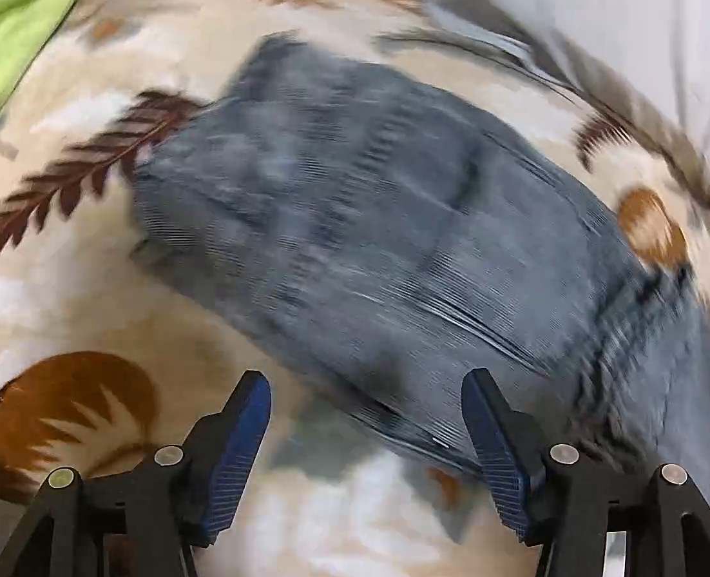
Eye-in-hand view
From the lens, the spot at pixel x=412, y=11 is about 0.333 m away.
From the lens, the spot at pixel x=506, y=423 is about 0.087 m away.
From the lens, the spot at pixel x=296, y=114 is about 0.161 m away.
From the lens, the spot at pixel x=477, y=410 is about 0.102 m away.
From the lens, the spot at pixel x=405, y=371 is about 0.138 m away.
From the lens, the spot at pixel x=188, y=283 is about 0.151 m away.
